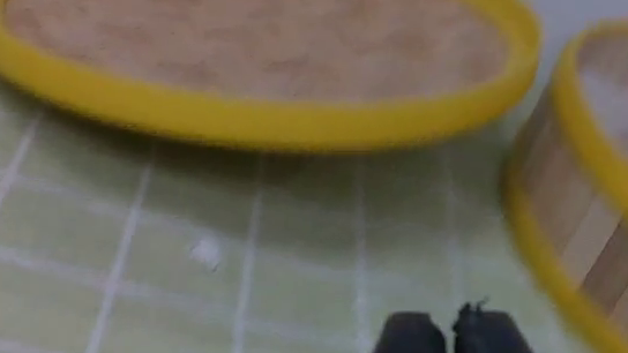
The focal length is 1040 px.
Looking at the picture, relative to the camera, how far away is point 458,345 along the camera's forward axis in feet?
0.34

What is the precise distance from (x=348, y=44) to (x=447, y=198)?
93 millimetres

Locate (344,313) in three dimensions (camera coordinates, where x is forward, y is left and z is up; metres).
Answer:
(0.419, -0.012, -0.054)

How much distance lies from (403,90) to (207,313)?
0.457 ft

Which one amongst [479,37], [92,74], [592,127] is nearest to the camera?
[92,74]

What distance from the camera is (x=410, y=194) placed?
1.648 feet

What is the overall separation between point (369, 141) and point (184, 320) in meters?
0.09

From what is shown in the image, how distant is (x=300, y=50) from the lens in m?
0.52

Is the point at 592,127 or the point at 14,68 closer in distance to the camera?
the point at 14,68

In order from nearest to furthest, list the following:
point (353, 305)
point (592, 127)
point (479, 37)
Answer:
point (353, 305) → point (592, 127) → point (479, 37)

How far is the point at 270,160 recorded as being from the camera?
482mm

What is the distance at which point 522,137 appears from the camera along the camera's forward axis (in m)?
0.53

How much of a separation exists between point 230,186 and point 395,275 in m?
0.08

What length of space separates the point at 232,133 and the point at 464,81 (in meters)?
0.13

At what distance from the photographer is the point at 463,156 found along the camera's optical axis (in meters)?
0.55

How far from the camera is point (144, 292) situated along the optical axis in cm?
39.1

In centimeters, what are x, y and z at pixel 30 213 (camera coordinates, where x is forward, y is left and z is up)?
(40.1, 10.4, -1.3)

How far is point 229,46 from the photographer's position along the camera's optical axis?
0.52 metres

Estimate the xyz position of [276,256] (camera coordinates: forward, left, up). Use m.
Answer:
(0.431, 0.015, -0.033)

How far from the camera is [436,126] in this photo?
1.320 ft

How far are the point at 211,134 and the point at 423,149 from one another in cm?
18.4

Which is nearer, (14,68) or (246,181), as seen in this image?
(14,68)

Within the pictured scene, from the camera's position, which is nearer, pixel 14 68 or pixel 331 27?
pixel 14 68
